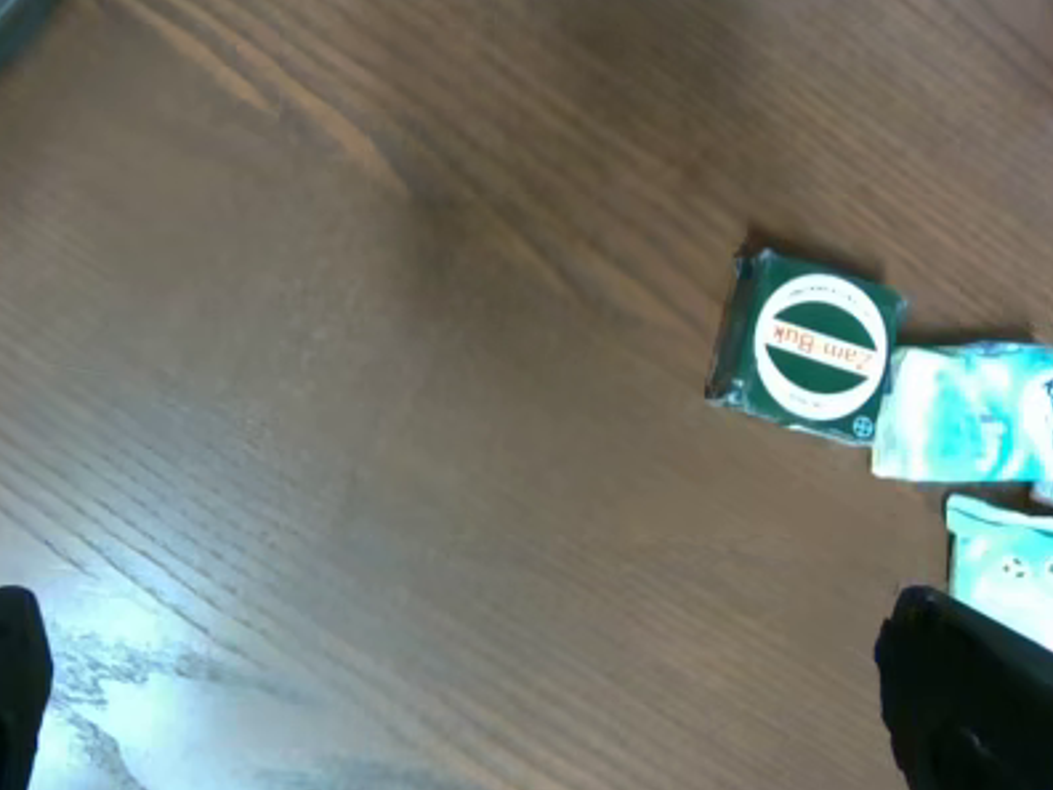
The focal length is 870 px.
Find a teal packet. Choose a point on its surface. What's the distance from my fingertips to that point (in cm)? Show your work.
Where the fingertips would meet: pixel (448, 640), depth: about 9.5 cm
Teal packet: pixel (971, 426), depth: about 33.2 cm
Ahead = object depth - fingertip depth = 33.2 - 9.5 = 23.7 cm
Right of the fingertips: about 20.0 cm
Down from the fingertips: about 0.2 cm
Straight-line distance = sqrt(ahead^2 + right^2 + down^2) = sqrt(23.7^2 + 20.0^2 + 0.2^2) = 31.0 cm
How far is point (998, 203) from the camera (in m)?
0.377
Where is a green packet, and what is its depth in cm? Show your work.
Location: (812, 320)
Edge pixels: (724, 325), (887, 366)
Size in the image = sqrt((887 - 724)^2 + (366 - 325)^2) = 168 px
True size: about 6.4 cm
Distance from the camera = focal length * true size / size in the image = 870 * 6.4 / 168 = 33.1 cm
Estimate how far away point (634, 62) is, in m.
0.357
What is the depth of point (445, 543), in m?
0.329
